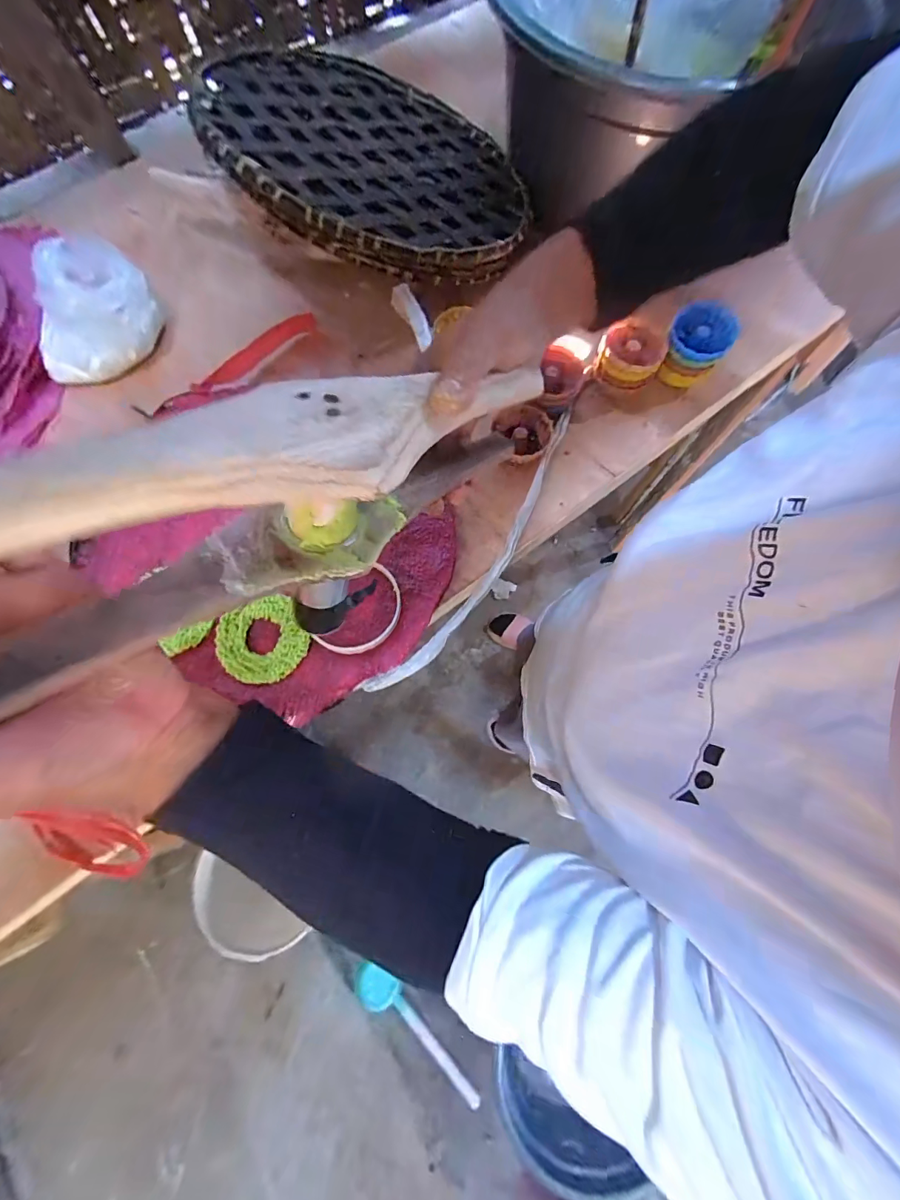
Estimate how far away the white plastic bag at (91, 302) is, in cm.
42.3
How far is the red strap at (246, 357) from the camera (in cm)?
44.7
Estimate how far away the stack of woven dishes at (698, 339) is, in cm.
44.1
